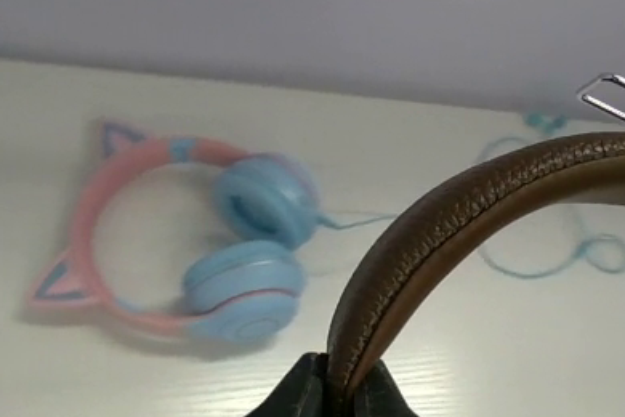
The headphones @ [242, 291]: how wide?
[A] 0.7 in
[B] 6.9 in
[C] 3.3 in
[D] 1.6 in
B
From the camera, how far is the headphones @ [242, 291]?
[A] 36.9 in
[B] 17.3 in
B
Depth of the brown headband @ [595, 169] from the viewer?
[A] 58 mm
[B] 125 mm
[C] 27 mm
B
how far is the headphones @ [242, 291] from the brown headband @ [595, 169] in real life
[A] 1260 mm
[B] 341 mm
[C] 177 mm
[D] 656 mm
B
